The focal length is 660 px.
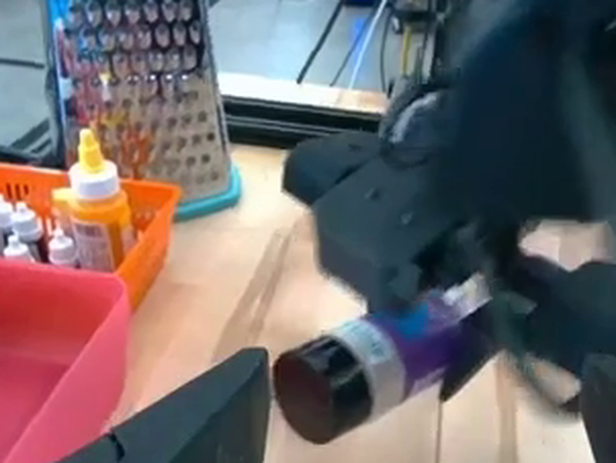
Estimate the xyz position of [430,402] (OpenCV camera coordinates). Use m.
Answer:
(0.074, 0.103, 0.390)

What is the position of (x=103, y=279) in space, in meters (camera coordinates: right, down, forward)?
(-0.112, 0.027, 0.379)

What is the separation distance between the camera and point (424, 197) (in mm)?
248

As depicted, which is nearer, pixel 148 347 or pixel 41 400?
pixel 41 400

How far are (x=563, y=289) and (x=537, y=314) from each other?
14 millimetres

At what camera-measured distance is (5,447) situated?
14.19 inches

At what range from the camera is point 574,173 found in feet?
0.603

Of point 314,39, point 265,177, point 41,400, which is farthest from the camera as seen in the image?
point 314,39

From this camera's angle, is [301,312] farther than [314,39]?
No

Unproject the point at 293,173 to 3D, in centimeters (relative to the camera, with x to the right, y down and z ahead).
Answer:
(-0.6, -2.9, 33.5)

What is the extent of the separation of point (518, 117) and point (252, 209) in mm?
399

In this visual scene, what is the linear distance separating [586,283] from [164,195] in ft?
1.014

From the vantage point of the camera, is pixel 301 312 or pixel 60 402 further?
pixel 301 312

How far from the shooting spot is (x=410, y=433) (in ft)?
1.214

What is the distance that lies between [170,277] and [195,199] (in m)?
0.092

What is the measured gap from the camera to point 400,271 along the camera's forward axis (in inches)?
9.26

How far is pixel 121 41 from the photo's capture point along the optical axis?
49.2 cm

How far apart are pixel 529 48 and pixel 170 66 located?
376 mm

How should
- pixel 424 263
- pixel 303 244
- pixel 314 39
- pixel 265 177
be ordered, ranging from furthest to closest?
pixel 314 39
pixel 265 177
pixel 303 244
pixel 424 263

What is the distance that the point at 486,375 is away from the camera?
0.409m

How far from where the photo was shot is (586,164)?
18.2 cm

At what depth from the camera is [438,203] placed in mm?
240

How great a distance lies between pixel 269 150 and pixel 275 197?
90 millimetres
